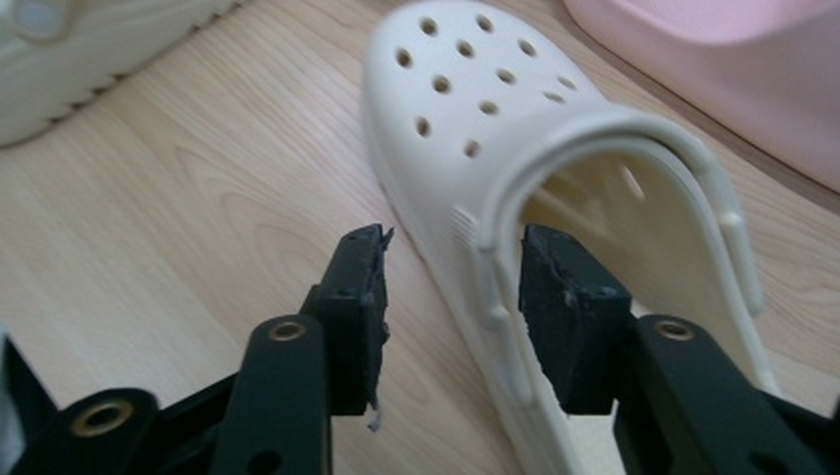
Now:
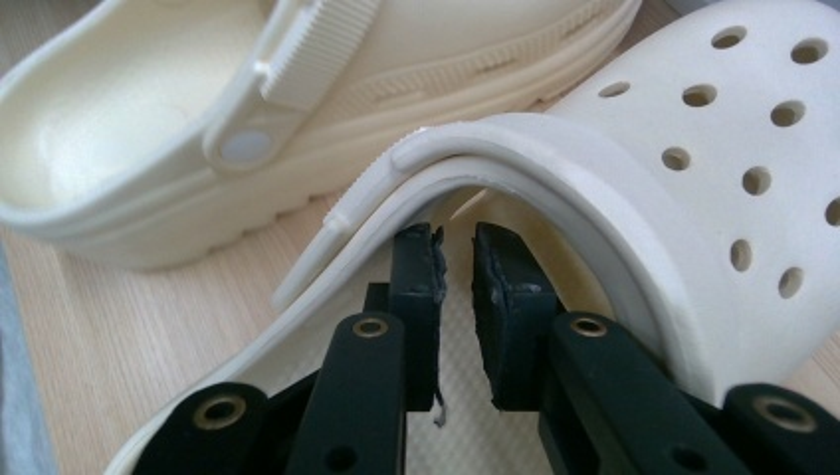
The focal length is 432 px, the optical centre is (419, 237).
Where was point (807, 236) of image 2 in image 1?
out of view
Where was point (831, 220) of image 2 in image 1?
out of view
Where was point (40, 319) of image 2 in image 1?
out of view
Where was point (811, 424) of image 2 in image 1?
on the gripper
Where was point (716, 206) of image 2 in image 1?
out of view
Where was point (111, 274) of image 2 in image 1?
out of view
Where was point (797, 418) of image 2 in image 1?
on the gripper
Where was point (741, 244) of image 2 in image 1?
out of view
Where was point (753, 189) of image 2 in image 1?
out of view
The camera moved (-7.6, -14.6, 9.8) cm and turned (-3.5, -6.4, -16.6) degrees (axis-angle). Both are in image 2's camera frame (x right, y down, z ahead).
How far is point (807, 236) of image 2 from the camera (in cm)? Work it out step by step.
Match in image 1: out of view, so can't triangulate
Estimated depth ≈ 8.2 cm
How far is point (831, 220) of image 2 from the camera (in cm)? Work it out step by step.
Match in image 1: out of view, so can't triangulate
Estimated depth ≈ 8.5 cm
